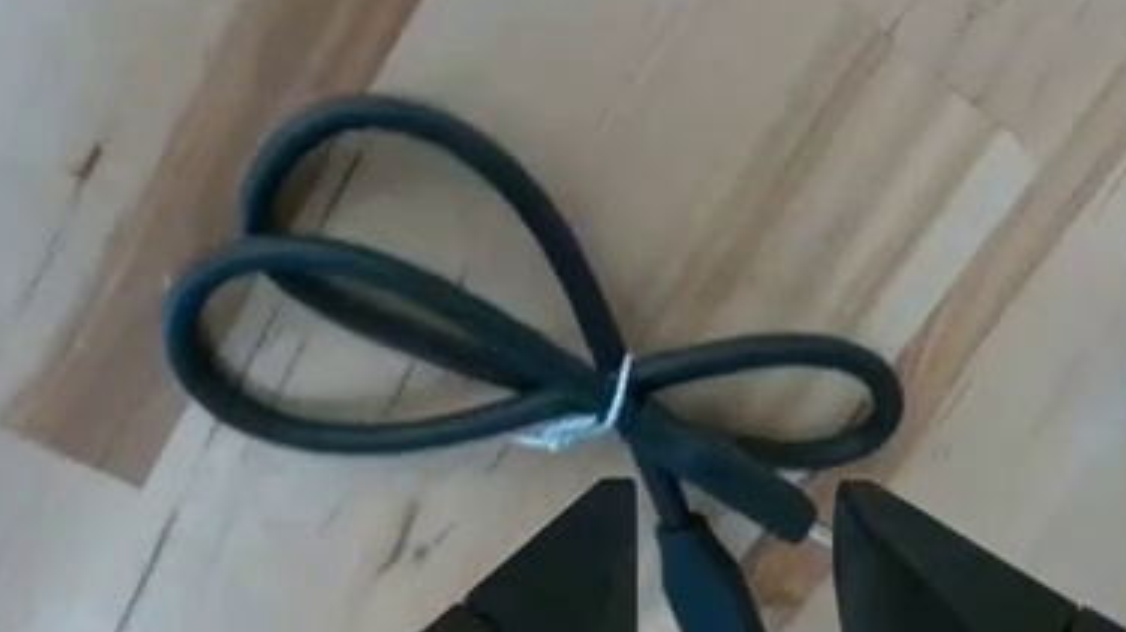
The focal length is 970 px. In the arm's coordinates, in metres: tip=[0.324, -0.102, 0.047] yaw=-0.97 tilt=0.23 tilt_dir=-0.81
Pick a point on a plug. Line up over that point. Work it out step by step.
Plug: at (705, 582)
Spot straight below the gripper: (669, 435)
Error right in the picture ≈ 0.007 m
Error up in the picture ≈ -0.027 m
Picture right, in the arm's axes = (cos(yaw), sin(yaw)) = (cos(-0.97), sin(-0.97)) = (0.565, -0.825)
Picture up, in the arm's axes = (-sin(yaw), cos(yaw)) = (0.825, 0.565)
Move = error right · picture right + error up · picture up = 0.007 · (0.565, -0.825) + (-0.027) · (0.825, 0.565) = (-0.018, -0.021) m
Target = tip + move = (0.324, -0.102) + (-0.018, -0.021) = (0.306, -0.123) m
Distance to move = √((-0.018)² + (-0.021)²) = 0.028 m
Lined up before moving (within 0.02 m)? 0.028 ≥ 0.02, so no
